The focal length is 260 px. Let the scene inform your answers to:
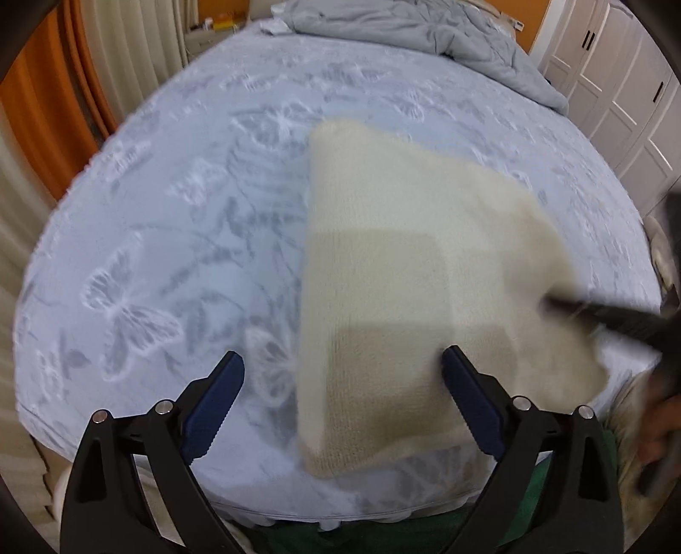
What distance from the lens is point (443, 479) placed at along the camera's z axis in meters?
0.15

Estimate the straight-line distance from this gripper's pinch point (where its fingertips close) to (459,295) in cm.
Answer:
7.2

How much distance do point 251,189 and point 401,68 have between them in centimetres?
59.6

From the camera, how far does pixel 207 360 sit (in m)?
0.17

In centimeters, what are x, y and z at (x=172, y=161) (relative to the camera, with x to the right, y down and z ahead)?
(-21.0, -14.5, 25.7)

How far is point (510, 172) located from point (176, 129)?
0.53 metres

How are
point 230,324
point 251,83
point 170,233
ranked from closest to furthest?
point 230,324 → point 170,233 → point 251,83

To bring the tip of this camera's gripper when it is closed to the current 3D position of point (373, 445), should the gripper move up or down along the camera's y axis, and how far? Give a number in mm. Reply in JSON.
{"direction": "down", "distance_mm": 37}

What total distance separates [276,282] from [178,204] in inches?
5.66

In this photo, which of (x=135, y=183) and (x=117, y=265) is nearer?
(x=117, y=265)

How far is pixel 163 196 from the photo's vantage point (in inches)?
9.06

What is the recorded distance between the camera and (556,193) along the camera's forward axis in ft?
1.12

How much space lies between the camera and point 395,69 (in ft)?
1.67

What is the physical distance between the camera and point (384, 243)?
141mm

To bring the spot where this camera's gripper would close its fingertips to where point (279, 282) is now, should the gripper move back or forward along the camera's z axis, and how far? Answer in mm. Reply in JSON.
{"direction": "forward", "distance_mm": 72}

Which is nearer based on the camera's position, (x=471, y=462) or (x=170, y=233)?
(x=471, y=462)

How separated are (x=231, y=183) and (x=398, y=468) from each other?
0.30 m

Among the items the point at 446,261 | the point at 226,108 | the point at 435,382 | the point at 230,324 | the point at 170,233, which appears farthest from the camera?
the point at 226,108

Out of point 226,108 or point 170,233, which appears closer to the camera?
point 170,233

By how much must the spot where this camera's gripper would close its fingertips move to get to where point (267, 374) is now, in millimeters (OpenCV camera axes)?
(-50, 33, 40)

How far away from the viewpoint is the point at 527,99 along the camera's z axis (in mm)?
706

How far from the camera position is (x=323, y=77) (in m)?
0.41

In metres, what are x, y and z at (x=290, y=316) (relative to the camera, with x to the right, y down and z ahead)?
(-0.037, 0.029, 0.192)

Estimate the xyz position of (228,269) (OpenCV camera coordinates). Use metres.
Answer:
(-0.091, -0.006, 0.202)

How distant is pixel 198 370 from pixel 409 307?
0.15 meters

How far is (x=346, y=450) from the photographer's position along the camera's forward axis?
0.09 meters
